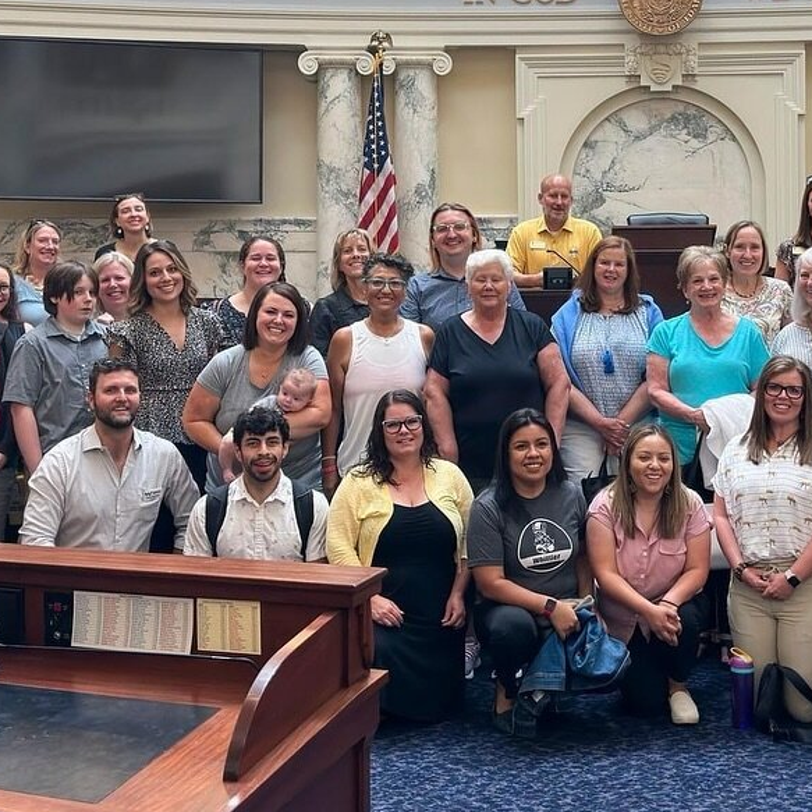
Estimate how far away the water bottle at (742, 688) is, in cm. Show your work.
Endpoints: (738, 647), (746, 730)
Physical size ≈ 27.4 cm
Apparent size = √((746 − 738)² + (730 − 647)²) = 83 px
Focal length ≈ 1440 px
Depth = focal length × physical size / apparent size = 1440 × 27.4 / 83 = 475.4 cm
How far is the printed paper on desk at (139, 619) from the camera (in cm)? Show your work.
Endpoints: (72, 619), (194, 627)
Physical size ≈ 24.7 cm
Apparent size = √((194 − 72)² + (627 − 619)²) = 122 px
Depth = focal length × physical size / apparent size = 1440 × 24.7 / 122 = 291.5 cm
